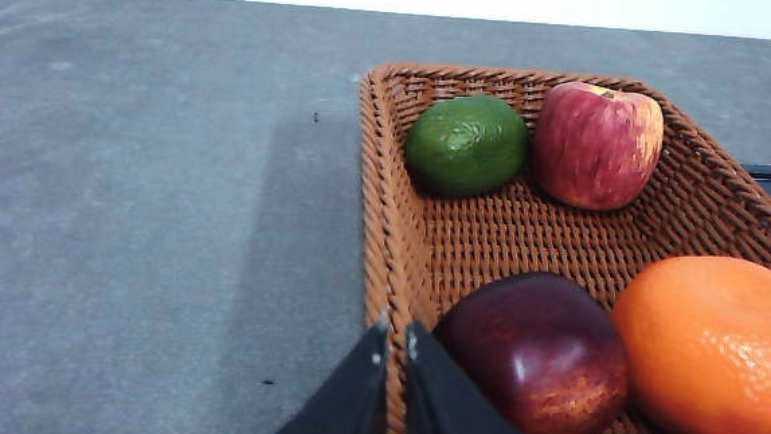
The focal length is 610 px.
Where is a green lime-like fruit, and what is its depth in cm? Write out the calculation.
Position in the image: (468, 147)
Edges: (458, 97), (473, 195)
Span in pixels = sqrt((473 - 458)^2 + (195 - 97)^2) = 99 px
True span ≈ 5.7 cm
Distance = focal length * true span / span in pixels = 610 * 5.7 / 99 = 35.1 cm
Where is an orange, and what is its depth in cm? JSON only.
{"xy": [717, 350], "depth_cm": 20.6}
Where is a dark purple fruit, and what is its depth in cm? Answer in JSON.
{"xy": [536, 358], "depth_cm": 19.2}
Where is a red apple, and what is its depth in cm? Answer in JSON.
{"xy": [599, 144], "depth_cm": 33.0}
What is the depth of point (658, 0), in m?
0.721
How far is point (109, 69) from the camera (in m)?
0.505
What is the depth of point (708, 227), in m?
0.316
